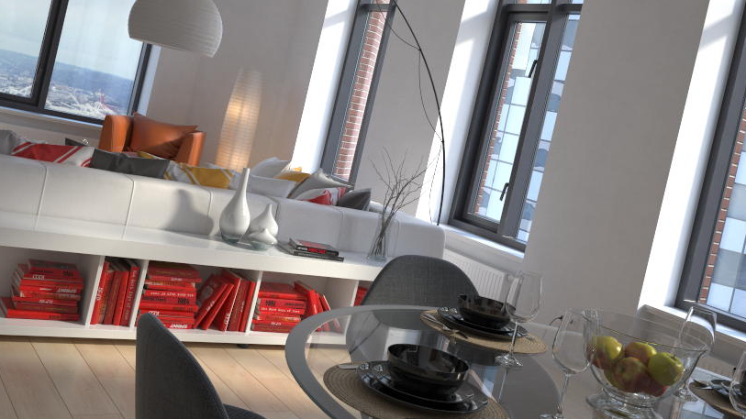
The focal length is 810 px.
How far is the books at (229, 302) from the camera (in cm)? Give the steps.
Opposite edges: (230, 270), (221, 330)
True size ≈ 31.5 cm
Size in the image = √((230 − 221)² + (330 − 270)²) = 61 px
Distance = focal length × true size ÷ size in the image = 810 × 31.5 ÷ 61 = 418.3 cm
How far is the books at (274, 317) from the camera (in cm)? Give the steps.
Opposite edges: (253, 315), (301, 318)
True size ≈ 25.9 cm
Size in the image = √((301 − 253)² + (318 − 315)²) = 48 px
Distance = focal length × true size ÷ size in the image = 810 × 25.9 ÷ 48 = 437.1 cm
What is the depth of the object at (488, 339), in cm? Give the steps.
Opposite edges: (420, 318), (546, 350)
True size ≈ 35.9 cm
Size in the image = √((546 − 420)² + (350 − 318)²) = 130 px
Distance = focal length × true size ÷ size in the image = 810 × 35.9 ÷ 130 = 223.7 cm
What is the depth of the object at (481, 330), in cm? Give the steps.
Opposite edges: (421, 318), (528, 337)
True size ≈ 29.9 cm
Size in the image = √((528 − 421)² + (337 − 318)²) = 109 px
Distance = focal length × true size ÷ size in the image = 810 × 29.9 ÷ 109 = 222.2 cm
